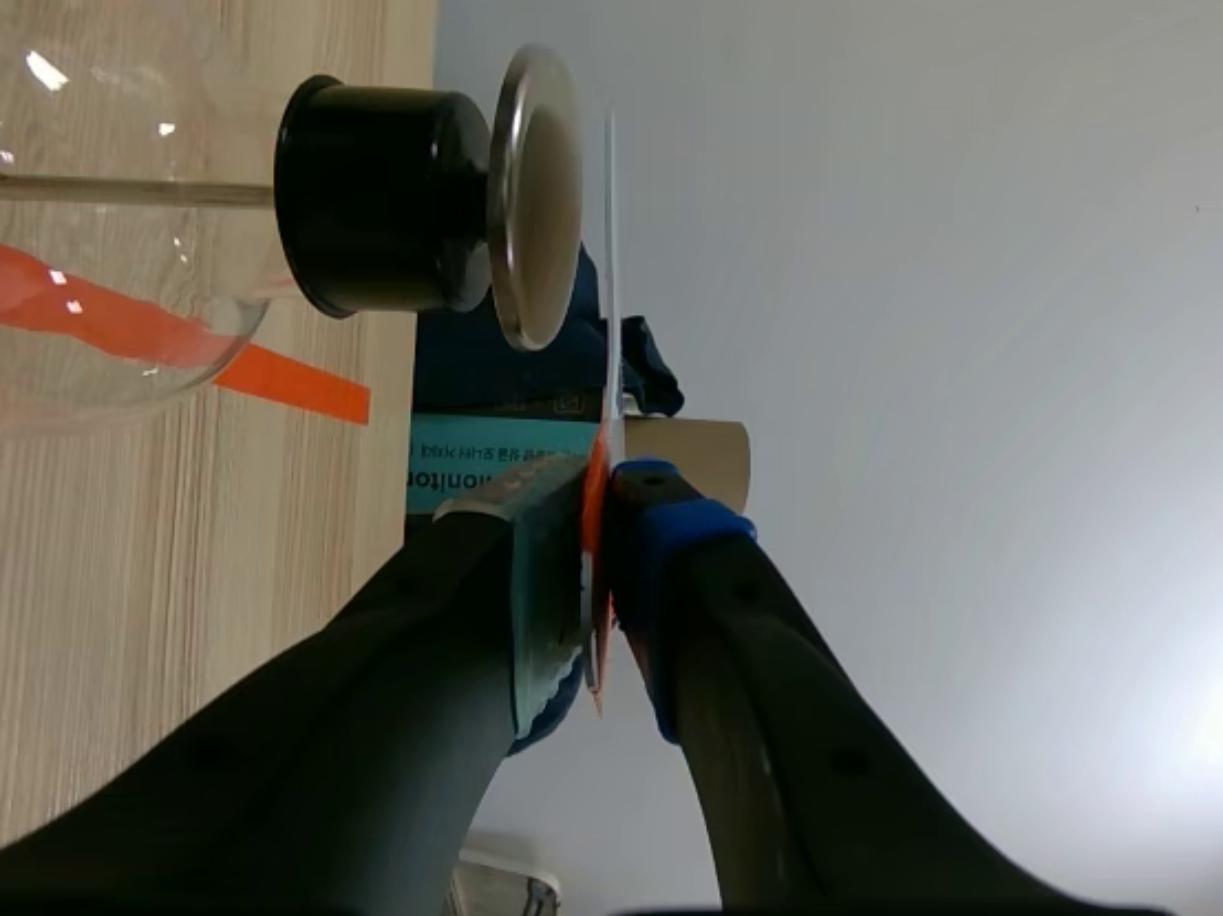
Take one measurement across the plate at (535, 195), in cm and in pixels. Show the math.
Real size: about 4.7 cm
Edges: (535, 45), (535, 349)
Size in the image = 349 - 45 = 304 px
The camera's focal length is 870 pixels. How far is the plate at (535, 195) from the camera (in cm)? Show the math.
Depth = focal length * real size / size in the image = 870 * 4.7 / 304 = 13.5 cm
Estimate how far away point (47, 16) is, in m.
0.229
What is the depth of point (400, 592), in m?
0.087
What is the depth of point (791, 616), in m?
0.089
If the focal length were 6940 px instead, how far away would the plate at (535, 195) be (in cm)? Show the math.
Depth = focal length * real size / size in the image = 6940 * 4.7 / 304 = 107.3 cm
